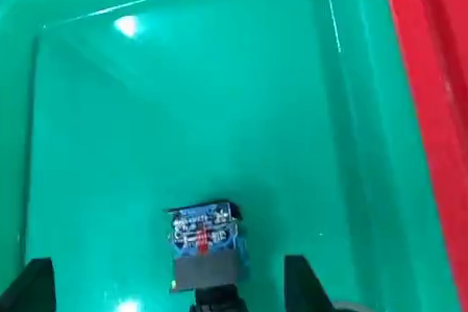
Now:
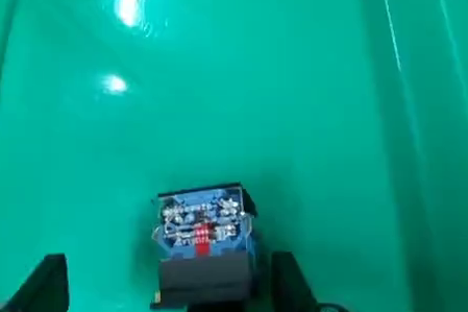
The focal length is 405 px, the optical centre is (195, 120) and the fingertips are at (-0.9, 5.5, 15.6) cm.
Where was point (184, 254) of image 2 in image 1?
[190, 254]
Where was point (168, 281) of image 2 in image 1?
[180, 273]
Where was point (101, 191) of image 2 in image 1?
[122, 202]
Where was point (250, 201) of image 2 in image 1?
[236, 210]
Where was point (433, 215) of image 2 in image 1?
[370, 203]
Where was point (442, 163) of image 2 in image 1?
[374, 166]
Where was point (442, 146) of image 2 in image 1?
[374, 154]
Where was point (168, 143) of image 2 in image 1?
[172, 163]
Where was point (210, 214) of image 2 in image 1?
[207, 223]
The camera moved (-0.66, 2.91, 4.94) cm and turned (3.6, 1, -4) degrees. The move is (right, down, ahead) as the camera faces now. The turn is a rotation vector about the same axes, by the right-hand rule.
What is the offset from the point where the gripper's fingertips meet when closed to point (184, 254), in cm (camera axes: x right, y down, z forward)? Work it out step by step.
Match in image 1: (190, 254)
Lens distortion: small
Corrected for the turn = (190, 254) rotated by (-3.6, -1, 4) degrees = (172, 282)
Parallax in y = 282 - 254 = 28 px
Pixels from centre = 282 - 120 = 162 px
Depth = (focal length × move down - pixels from centre × move ahead) / parallax = (405 × 2.91 - 162 × 4.94) / 28 = (1178.55 - 800.28) / 28 = 378.27 / 28 = 13.5 cm
Right of the camera = (x - centre x) × depth / focal length = (184 - 195) × 13.5 / 405 = -0.4 cm
Down from the camera = (y - centre y) × depth / focal length = (254 - 120) × 13.5 / 405 = 4.5 cm
From the fingertips = (right, down, depth) - fingertips = (-0.4, 4.5, 13.5) - (-0.9, 5.5, 15.6) = (0.5, -1.0, -2.1) cm
Between the fingers? maybe
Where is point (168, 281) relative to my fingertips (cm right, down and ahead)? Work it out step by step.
Match in image 1: (180, 273)
Lens distortion: small, but the shift is too small to rely on once the turn is undone
Depth by eye ≈ 14.1 cm
Right of the camera = (x - centre x) × depth / focal length = (168 - 195) × 14.1 / 405 = -0.9 cm
Down from the camera = (y - centre y) × depth / focal length = (281 - 120) × 14.1 / 405 = 5.6 cm
From the fingertips = (right, down, depth) - fingertips = (-0.9, 5.6, 14.1) - (-0.9, 5.5, 15.6) = (0.0, 0.1, -1.5) cm
Between the fingers? yes
